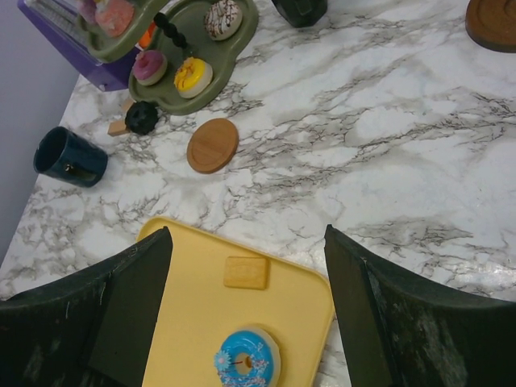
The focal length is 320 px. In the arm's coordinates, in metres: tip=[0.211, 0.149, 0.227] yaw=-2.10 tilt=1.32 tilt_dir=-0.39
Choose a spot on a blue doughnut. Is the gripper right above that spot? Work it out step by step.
Blue doughnut: pixel (244, 342)
Where the gripper would land: (350, 288)
Offset right in the image ≈ -0.107 m
Offset up in the image ≈ -0.050 m
Image right, in the arm's axes = (cos(yaw), sin(yaw)) = (cos(-2.10), sin(-2.10)) = (-0.505, -0.863)
Image up, in the arm's axes = (-sin(yaw), cos(yaw)) = (0.863, -0.505)
Move = offset right × image right + offset up × image up = -0.107 × (-0.505, -0.863) + (-0.050) × (0.863, -0.505) = (0.011, 0.118) m
Target = tip + move = (0.211, 0.149) + (0.011, 0.118) = (0.222, 0.267) m
Distance to move = √(0.011² + 0.118²) = 0.119 m
Lined up (within 0.02 m)? 0.119 ≥ 0.02, so no
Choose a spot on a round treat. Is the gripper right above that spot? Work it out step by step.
Round treat: pixel (194, 76)
Where the gripper would land: (350, 288)
Offset right in the image ≈ -0.197 m
Offset up in the image ≈ 0.339 m
Image right, in the arm's axes = (cos(yaw), sin(yaw)) = (cos(-2.10), sin(-2.10)) = (-0.505, -0.863)
Image up, in the arm's axes = (-sin(yaw), cos(yaw)) = (0.863, -0.505)
Move = offset right × image right + offset up × image up = -0.197 × (-0.505, -0.863) + 0.339 × (0.863, -0.505) = (0.392, -0.001) m
Target = tip + move = (0.211, 0.149) + (0.392, -0.001) = (0.603, 0.148) m
Distance to move = √(0.392² + (-0.001)²) = 0.392 m
Lined up (within 0.02 m)? 0.392 ≥ 0.02, so no
